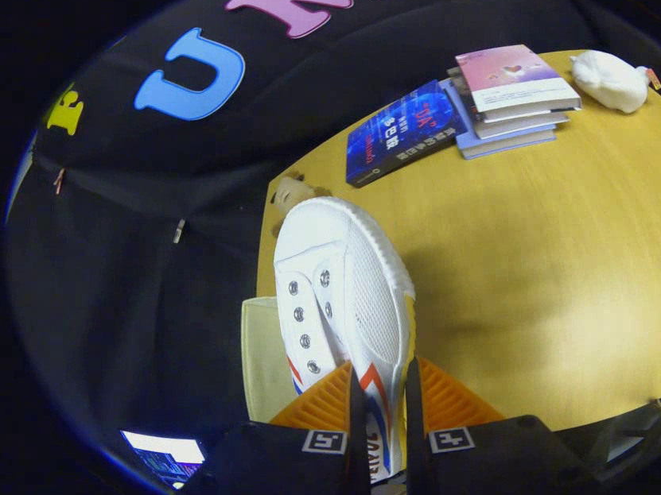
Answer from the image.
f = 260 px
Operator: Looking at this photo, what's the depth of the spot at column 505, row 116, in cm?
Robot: Roughly 26.1 cm.
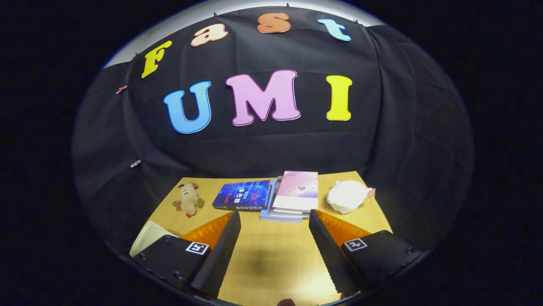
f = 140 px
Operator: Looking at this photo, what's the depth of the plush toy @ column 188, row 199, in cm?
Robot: Roughly 56.1 cm.
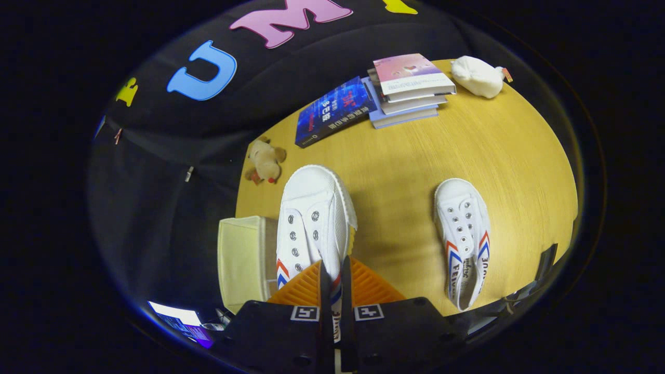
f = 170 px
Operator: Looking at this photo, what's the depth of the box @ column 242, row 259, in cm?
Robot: Roughly 36.0 cm.
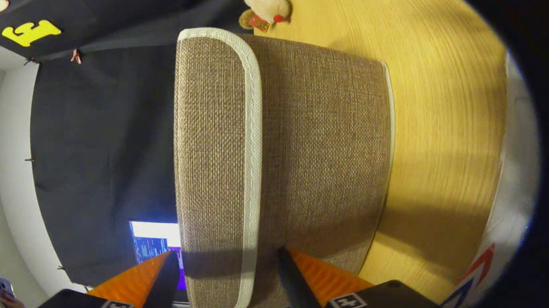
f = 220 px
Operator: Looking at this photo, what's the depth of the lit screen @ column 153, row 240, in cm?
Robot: Roughly 82.5 cm.
